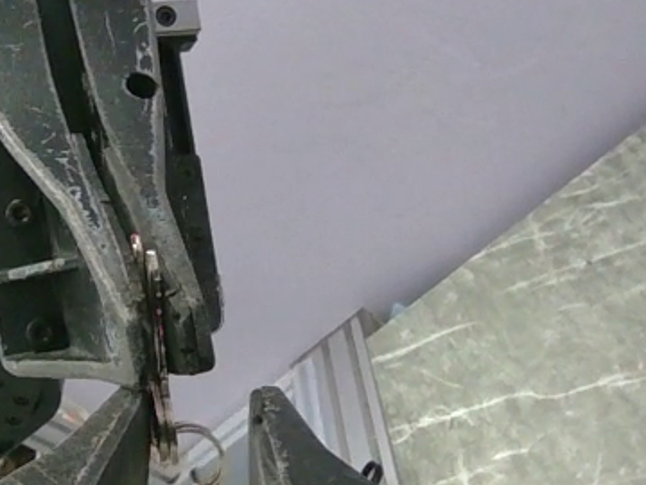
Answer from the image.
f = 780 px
Along the camera's viewing axis, pixel (537, 175) is 67.4 cm out.
In the depth comparison of pixel (368, 221) and pixel (97, 87), the closer one is pixel (97, 87).
Given pixel (78, 313) and pixel (645, 473), the farther one from the lens is pixel (645, 473).
